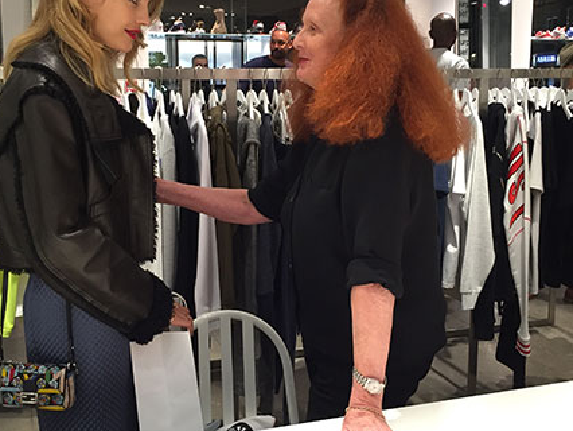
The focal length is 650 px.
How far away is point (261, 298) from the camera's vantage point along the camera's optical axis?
2722mm

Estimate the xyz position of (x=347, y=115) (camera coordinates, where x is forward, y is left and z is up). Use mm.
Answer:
(1257, -119, 195)

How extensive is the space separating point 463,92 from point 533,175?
485 mm

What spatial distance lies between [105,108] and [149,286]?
0.37m

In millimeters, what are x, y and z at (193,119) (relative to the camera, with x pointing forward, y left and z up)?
(2581, 377, 388)

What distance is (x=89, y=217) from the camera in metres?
1.25

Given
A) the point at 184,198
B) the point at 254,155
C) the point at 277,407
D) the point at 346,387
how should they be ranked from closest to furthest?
the point at 346,387, the point at 184,198, the point at 254,155, the point at 277,407

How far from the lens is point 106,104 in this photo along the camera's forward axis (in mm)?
1293

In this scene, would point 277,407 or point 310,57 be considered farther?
point 277,407

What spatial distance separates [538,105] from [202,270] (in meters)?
1.78

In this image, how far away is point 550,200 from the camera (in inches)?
122

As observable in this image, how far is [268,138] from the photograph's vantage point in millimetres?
2637

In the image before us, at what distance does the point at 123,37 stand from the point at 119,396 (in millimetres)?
768

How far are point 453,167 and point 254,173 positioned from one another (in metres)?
0.88

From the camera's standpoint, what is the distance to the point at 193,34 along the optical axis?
498 cm

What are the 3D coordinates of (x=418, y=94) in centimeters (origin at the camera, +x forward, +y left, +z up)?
(132, -27, 25)

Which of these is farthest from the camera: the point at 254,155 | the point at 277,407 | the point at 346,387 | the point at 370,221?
the point at 277,407

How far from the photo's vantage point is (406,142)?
129 centimetres

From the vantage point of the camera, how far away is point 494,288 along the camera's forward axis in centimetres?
293

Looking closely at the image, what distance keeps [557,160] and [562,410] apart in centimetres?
202

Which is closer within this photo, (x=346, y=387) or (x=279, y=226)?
(x=346, y=387)

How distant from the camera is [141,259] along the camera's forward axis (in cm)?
140

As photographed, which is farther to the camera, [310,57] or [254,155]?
[254,155]
